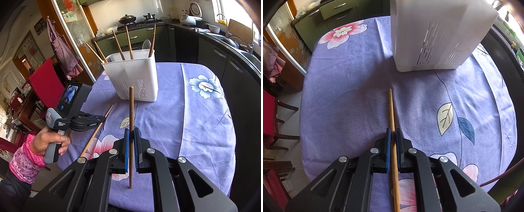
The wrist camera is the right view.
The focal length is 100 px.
The white slotted utensil holder near column 433, row 37 is at a depth of 9.1 cm.
From the lens, the light wooden chopstick near column 391, row 111 is about 13.9 cm away.
For pixel column 375, row 190 versus pixel column 474, row 125, closer to the camera is pixel column 375, row 190.
The additional distance from the camera to pixel column 352, row 80, beyond pixel column 432, row 140, is 2.7 cm.
From the look of it, pixel column 453, row 115 is 14.0 cm from the camera.
In this image, the depth of pixel column 367, row 138 is roughly 12.9 cm.
From the look of it, pixel column 334, row 84 is 15.4 cm from the camera.
distance from the light wooden chopstick near column 391, row 111 to the white slotted utensil holder near column 433, row 37 is roughly 11.2 cm
